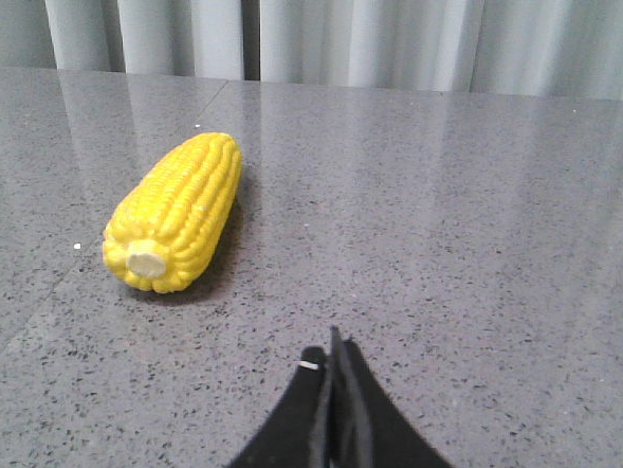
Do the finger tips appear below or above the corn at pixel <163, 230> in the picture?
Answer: The finger tips appear below the corn at pixel <163, 230> in the picture.
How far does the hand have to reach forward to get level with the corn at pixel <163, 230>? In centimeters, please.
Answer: 12.3 cm in the pointing direction.
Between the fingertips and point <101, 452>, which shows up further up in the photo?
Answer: The fingertips are further up in the photo.
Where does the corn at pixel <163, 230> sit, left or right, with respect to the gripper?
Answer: That's left.
